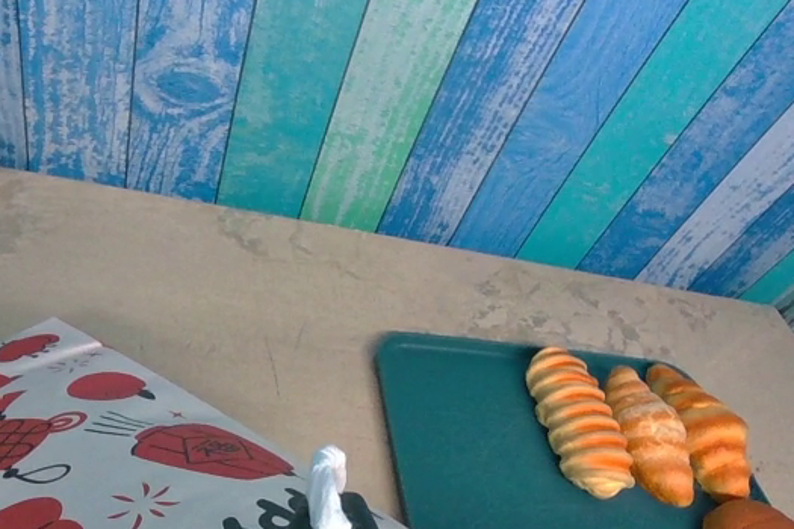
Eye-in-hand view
Prompt: is the ridged croissant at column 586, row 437 more than 3.8 in across
1) Yes
2) No
Response: 2) No

Prompt: Keeping the camera still, which direction would the ridged croissant have to move to be centred left-to-right in the image? Choose left or right.
1) left
2) right
Response: 1) left

